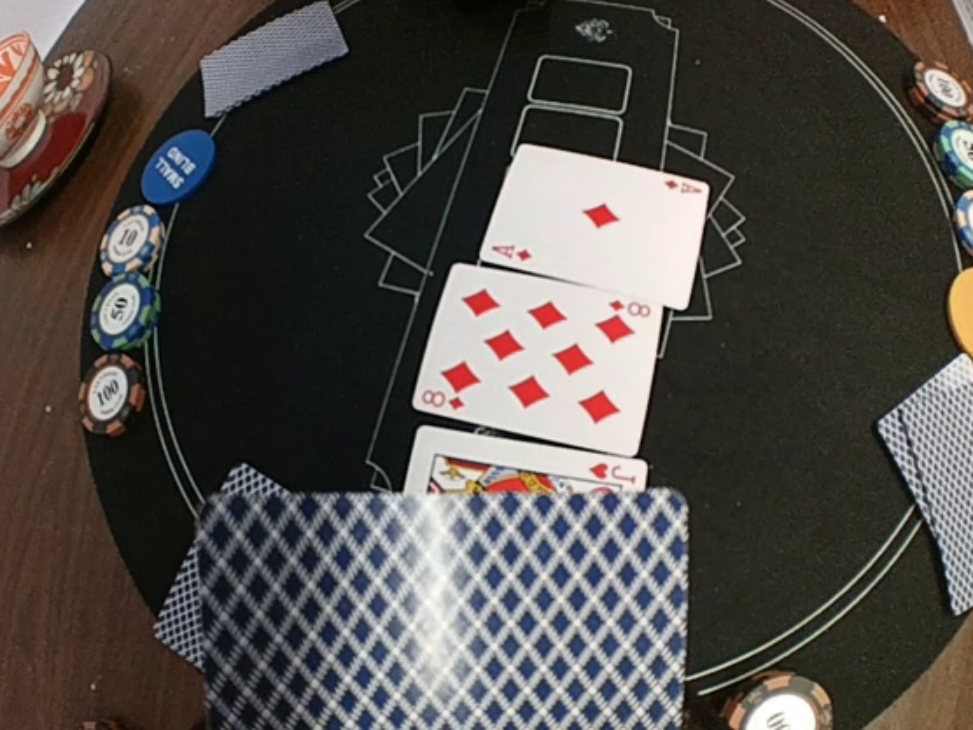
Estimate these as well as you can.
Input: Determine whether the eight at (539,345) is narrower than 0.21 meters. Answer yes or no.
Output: Yes.
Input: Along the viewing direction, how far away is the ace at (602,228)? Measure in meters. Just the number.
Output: 0.227
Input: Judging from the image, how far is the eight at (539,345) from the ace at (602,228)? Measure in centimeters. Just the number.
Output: 5.7
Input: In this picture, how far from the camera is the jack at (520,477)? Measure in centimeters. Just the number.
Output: 20.6
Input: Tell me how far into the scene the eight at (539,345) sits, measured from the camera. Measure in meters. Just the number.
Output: 0.218
